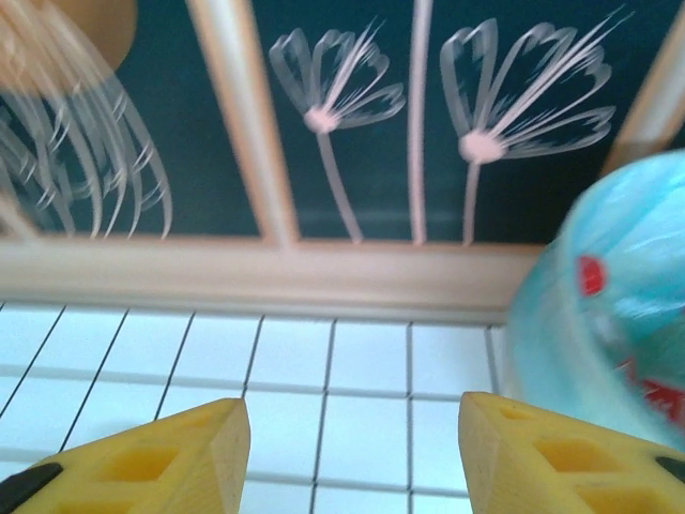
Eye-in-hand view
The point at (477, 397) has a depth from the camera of eight centimetres.
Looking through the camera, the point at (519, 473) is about six centimetres away.
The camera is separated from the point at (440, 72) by thirty-four centimetres.
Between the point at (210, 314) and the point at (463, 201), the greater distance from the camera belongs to the point at (210, 314).
